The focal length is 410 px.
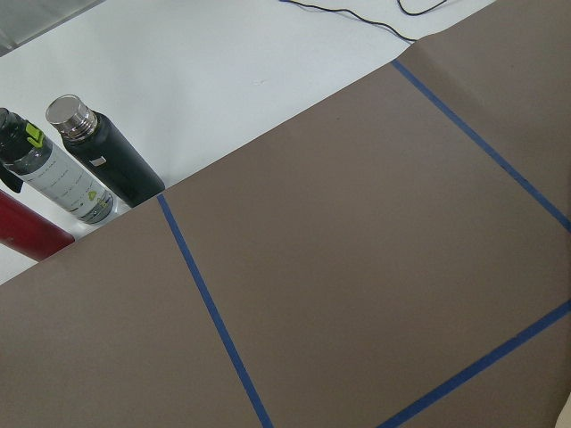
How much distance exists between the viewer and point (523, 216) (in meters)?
0.486

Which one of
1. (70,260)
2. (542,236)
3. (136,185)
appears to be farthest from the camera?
(136,185)

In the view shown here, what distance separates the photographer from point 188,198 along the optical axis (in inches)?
22.95

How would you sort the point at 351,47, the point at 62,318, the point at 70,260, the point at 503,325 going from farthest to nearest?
the point at 351,47
the point at 70,260
the point at 62,318
the point at 503,325

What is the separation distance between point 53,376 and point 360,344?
0.372m

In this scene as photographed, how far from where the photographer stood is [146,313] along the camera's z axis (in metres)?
0.518

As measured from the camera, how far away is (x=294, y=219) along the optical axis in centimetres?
53.9

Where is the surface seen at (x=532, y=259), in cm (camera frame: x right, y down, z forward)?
(27.5, 4.7, 46.2)

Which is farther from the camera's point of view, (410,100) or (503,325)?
(410,100)

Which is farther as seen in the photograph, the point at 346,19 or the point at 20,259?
the point at 346,19

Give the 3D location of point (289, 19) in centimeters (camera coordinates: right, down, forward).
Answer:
(0.7, -41.3, 86.7)

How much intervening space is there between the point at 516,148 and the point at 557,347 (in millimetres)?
244

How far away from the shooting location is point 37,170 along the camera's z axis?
57.2 cm

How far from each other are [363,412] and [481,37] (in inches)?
21.53

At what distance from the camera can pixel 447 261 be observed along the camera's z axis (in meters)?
0.478

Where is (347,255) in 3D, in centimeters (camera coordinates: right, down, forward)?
(7.5, 4.7, 50.4)

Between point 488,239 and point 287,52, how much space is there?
1.783ft

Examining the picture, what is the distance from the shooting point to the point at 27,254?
0.635 meters

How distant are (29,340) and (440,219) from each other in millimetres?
539

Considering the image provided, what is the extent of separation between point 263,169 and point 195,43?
0.459m

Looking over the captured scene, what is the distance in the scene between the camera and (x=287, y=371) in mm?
457

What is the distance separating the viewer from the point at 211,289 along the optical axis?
51.7 centimetres

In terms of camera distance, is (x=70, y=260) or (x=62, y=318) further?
(x=70, y=260)
